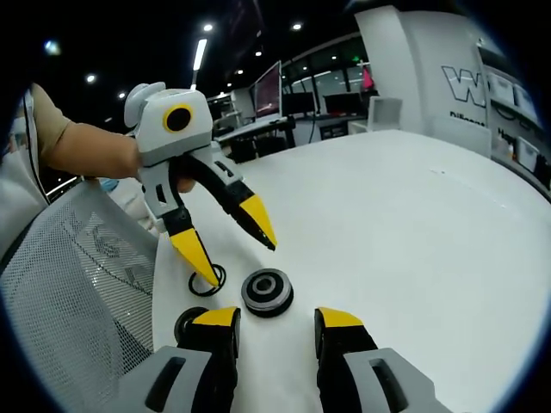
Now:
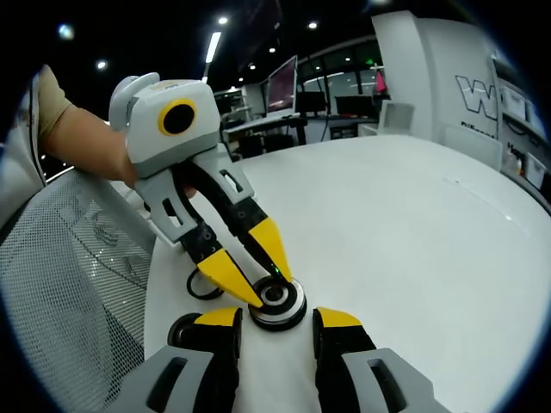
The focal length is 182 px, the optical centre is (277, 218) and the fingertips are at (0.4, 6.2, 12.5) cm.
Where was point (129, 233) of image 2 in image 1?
[131, 242]
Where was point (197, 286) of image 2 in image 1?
[198, 285]
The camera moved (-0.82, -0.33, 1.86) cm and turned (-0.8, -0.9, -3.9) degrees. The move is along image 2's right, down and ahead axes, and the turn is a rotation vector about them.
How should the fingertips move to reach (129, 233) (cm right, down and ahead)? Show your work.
In image 1: (131, 242)
Lens distortion: too large to triangulate
Estimated depth ≈ 22.5 cm
Right of the camera ≈ -24.3 cm
Down from the camera ≈ 2.5 cm
Offset = (right, down, depth) − fingertips = (-24.3, 2.5, 22.5) − (0.4, 6.2, 12.5) = (-24.7, -3.7, 10.0) cm
Would the fingertips close on that exact spot? no
